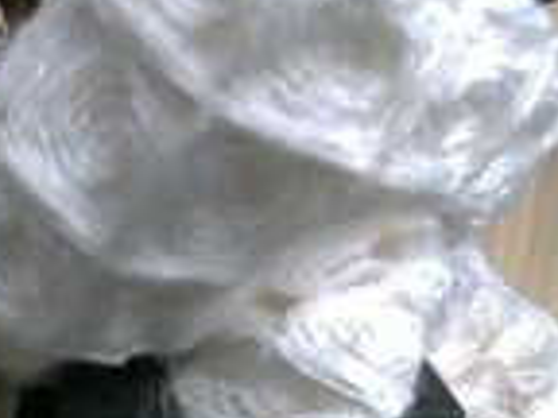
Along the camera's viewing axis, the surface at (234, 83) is 67 mm out.
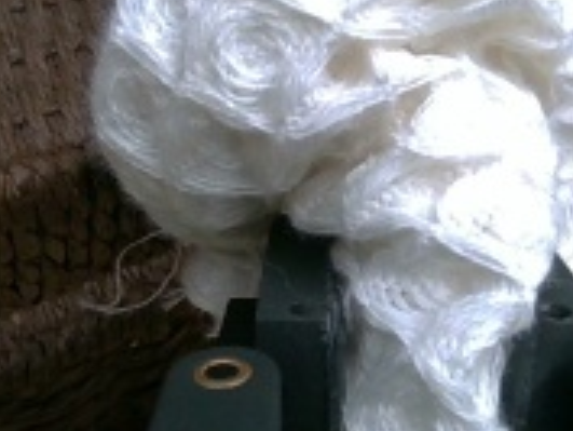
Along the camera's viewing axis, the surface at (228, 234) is 96 mm out.
